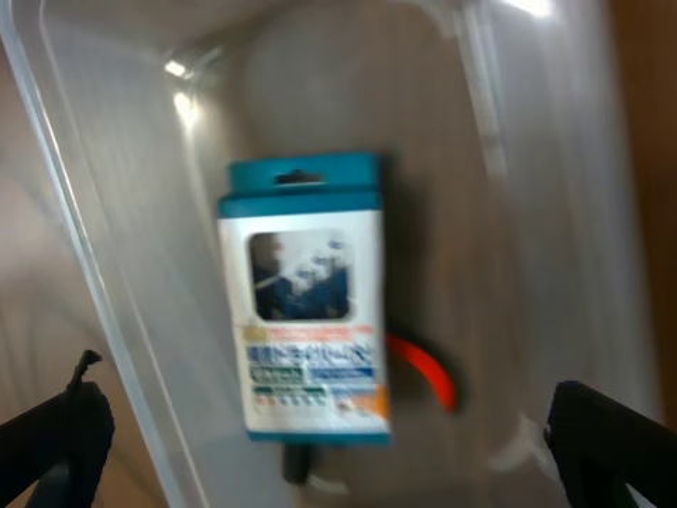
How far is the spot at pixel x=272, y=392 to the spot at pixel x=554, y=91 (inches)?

Roughly 8.3 in.

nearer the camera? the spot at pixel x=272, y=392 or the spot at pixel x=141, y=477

That would be the spot at pixel x=272, y=392.

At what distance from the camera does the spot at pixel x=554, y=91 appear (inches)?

The depth is 9.1 in.

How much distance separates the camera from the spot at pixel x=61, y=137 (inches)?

I'd say 10.1 in.

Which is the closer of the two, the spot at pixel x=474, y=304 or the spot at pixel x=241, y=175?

The spot at pixel x=241, y=175 is closest.

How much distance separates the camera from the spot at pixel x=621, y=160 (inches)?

It's about 9.3 in away.

